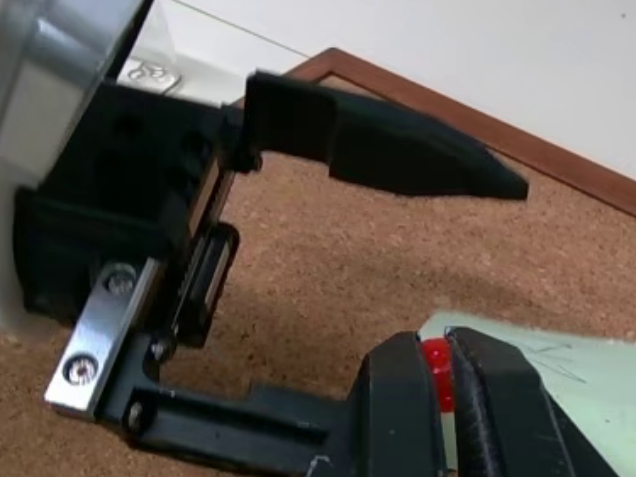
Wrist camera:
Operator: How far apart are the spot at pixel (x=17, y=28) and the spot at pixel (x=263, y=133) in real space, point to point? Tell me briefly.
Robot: Just about 9.0 cm.
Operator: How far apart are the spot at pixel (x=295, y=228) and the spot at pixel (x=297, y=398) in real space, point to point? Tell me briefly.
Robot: Just about 13.7 cm.
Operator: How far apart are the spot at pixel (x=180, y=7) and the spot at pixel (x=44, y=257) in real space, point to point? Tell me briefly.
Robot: Just about 35.4 cm.
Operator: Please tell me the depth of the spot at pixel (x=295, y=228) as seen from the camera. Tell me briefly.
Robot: Approximately 26.9 cm.
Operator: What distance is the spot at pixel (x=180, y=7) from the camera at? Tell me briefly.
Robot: Depth: 45.7 cm.
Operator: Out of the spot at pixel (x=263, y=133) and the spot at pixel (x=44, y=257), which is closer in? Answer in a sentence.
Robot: That's the spot at pixel (x=44, y=257).
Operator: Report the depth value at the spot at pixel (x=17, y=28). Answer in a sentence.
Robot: The spot at pixel (x=17, y=28) sits about 9.1 cm away.
